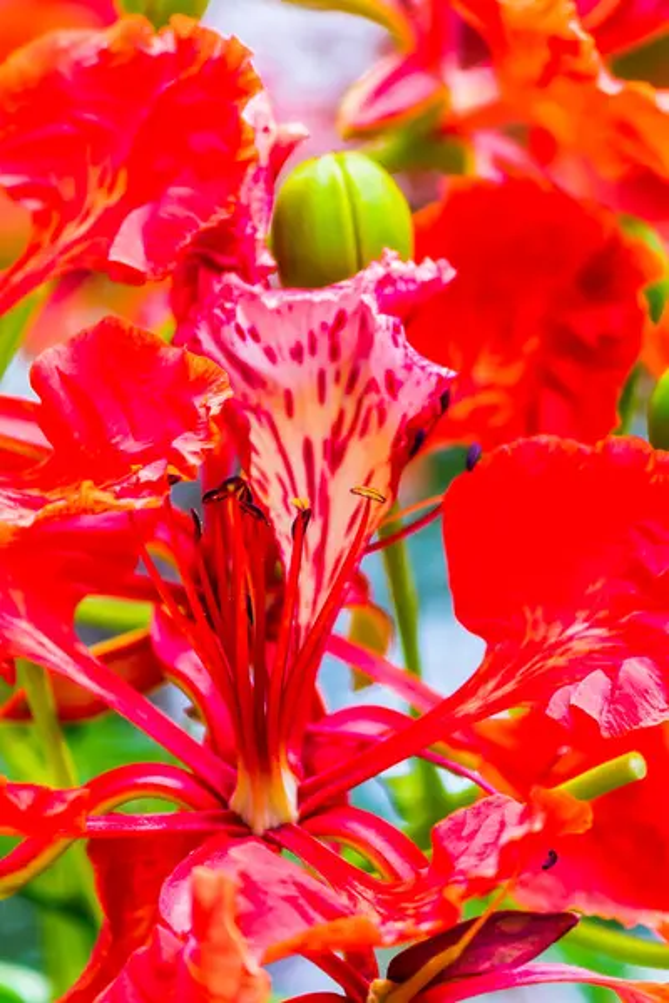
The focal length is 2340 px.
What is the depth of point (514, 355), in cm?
33.9
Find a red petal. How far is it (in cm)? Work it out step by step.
Pixel: (325, 400)
Opposite edges: (308, 621), (325, 290)
Size in the image = √((325 − 308)² + (621 − 290)²) = 331 px
True size ≈ 4.2 cm
Depth = focal length × true size / size in the image = 2340 × 4.2 / 331 = 29.7 cm
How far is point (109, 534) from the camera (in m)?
0.304
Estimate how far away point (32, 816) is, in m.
0.278
